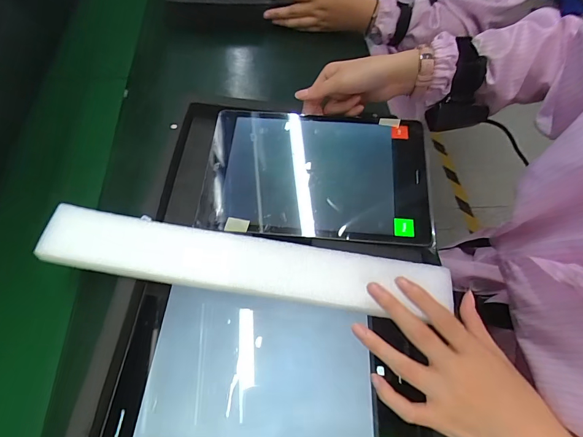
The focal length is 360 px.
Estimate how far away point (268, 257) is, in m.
0.319
